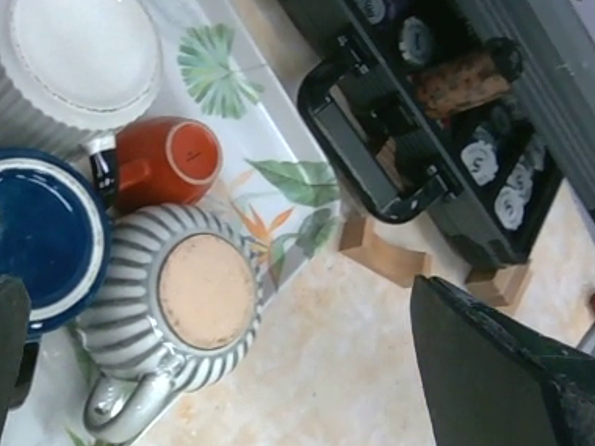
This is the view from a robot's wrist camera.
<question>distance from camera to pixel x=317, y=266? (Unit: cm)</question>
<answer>approx. 50.7 centimeters</answer>
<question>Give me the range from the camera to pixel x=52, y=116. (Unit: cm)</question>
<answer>approx. 28.6 centimeters</answer>
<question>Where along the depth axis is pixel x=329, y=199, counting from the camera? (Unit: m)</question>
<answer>approx. 0.508 meters</answer>
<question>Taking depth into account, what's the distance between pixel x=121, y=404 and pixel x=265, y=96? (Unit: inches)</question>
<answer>approx. 9.7 inches</answer>
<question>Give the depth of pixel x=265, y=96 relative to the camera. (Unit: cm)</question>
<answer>approx. 49.2 centimeters</answer>
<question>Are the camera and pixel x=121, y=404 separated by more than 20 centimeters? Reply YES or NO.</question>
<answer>YES</answer>
